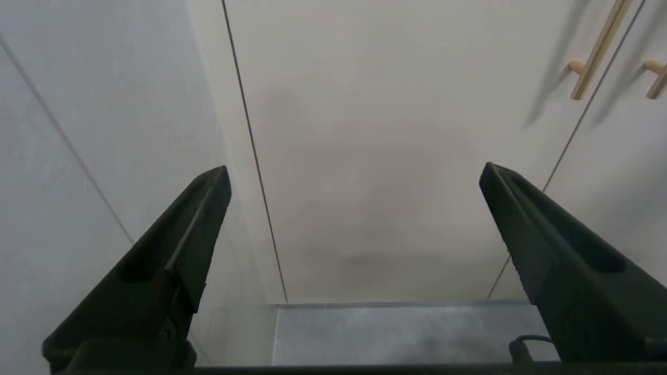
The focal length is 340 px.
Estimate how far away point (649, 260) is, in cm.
61.7
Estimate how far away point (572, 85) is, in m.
0.38
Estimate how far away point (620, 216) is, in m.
0.53
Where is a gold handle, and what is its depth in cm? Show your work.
Location: (653, 66)
Opposite edges: (655, 59), (655, 98)
Size in pixels = 98 - 59 = 39 px
True size ~ 4.2 cm
Distance = focal length * true size / size in pixels = 340 * 4.2 / 39 = 36.6 cm
